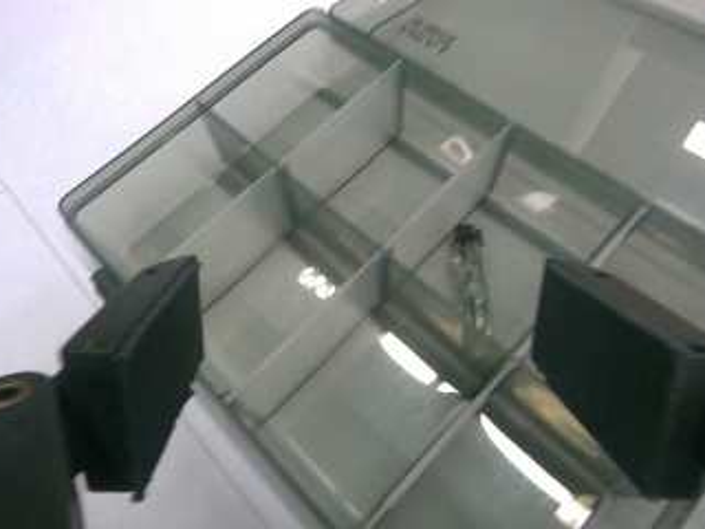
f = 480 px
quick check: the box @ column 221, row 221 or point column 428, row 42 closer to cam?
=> box @ column 221, row 221
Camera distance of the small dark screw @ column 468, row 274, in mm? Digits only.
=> 184
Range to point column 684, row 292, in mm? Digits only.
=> 177
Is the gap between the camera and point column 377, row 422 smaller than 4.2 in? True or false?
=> False
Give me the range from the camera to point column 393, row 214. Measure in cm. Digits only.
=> 19.9
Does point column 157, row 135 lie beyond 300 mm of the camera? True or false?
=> False
